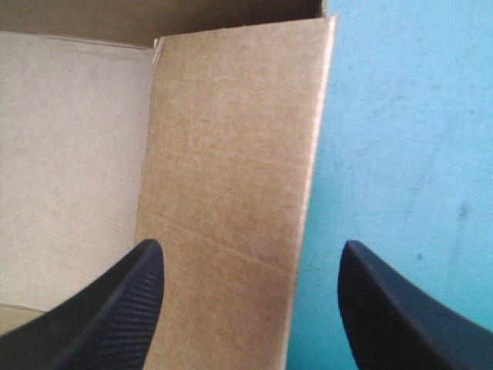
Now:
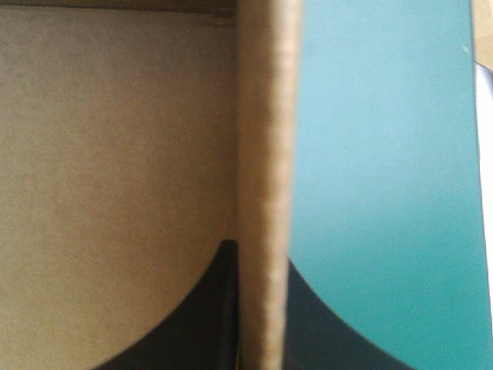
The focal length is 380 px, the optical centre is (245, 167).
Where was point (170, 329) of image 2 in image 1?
on the gripper
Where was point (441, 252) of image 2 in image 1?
out of view
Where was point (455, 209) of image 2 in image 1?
out of view
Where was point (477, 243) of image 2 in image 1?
out of view
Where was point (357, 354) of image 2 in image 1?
on the gripper
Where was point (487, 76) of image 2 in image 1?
out of view
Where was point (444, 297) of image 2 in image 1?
out of view
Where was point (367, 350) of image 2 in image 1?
on the gripper
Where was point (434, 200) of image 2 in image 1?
out of view
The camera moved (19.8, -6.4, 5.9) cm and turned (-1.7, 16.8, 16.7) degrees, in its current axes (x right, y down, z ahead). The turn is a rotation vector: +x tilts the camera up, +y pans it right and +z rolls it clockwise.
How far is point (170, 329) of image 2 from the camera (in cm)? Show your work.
In image 1: it moves with the camera, so can't triangulate
Estimated depth ~ 7.2 cm
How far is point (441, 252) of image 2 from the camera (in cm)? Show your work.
In image 1: out of view, so can't triangulate
Estimated depth ~ 27.4 cm
